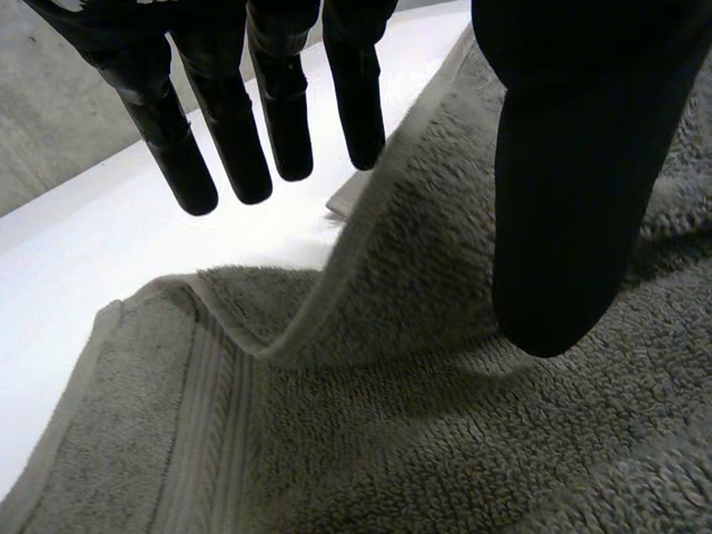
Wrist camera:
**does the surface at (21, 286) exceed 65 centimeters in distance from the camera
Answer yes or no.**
No.

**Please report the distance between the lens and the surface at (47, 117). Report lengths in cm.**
Estimated at 54.2 centimeters.

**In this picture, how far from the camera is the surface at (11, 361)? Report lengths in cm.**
The camera is 25.4 centimeters from the surface at (11, 361).

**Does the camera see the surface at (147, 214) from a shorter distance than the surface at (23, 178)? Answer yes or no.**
Yes.

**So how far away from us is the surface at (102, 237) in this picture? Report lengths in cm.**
About 35.9 centimeters from the camera.

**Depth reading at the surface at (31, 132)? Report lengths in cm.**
Somewhere near 53.5 centimeters.

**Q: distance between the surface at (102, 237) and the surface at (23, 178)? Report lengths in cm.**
Straight line: 28.6 centimeters.

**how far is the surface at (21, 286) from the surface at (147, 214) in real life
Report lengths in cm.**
Roughly 10.6 centimeters.

